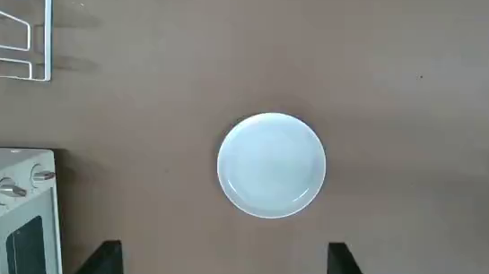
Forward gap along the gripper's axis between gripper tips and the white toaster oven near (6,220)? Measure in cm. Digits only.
29.3
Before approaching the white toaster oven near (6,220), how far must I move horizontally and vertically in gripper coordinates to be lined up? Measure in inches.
12.6 to the left, then 4.1 down
